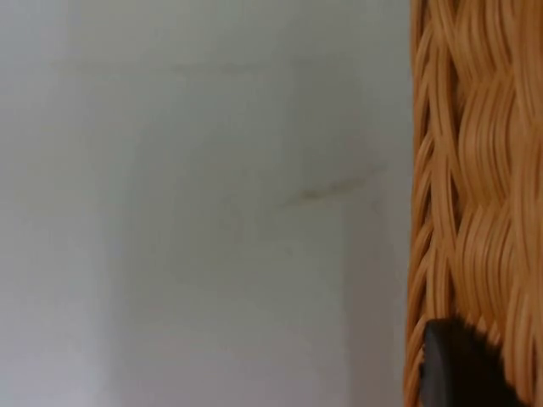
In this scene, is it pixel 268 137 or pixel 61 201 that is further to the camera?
pixel 268 137

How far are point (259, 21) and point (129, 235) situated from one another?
9.9 cm

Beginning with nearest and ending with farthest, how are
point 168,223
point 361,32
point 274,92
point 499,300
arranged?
point 499,300 → point 168,223 → point 274,92 → point 361,32

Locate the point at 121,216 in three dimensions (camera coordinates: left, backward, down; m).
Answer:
(0.053, -0.181, 0.001)

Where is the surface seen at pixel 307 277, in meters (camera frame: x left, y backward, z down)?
(-0.013, -0.213, 0.027)

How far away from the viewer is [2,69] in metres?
0.168

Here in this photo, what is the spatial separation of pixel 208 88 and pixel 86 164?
5.4 centimetres

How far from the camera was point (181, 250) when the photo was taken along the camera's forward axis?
19.1 centimetres

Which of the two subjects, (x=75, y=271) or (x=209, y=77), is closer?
(x=75, y=271)

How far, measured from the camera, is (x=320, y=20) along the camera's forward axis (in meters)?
0.222

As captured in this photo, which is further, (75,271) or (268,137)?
(268,137)

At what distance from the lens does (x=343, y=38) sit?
8.94 inches

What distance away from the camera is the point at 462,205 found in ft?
0.369

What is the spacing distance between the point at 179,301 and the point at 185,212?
0.107 feet

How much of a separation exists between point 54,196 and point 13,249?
21 millimetres

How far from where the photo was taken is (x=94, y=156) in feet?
0.584

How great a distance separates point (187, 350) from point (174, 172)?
0.214 feet

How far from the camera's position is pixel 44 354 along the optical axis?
0.168 metres

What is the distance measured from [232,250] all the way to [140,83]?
70mm

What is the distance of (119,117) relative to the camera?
0.599ft

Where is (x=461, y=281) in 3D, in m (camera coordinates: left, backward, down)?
(-0.039, -0.110, 0.015)

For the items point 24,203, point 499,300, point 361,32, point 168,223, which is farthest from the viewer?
point 361,32

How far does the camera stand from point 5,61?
169 mm
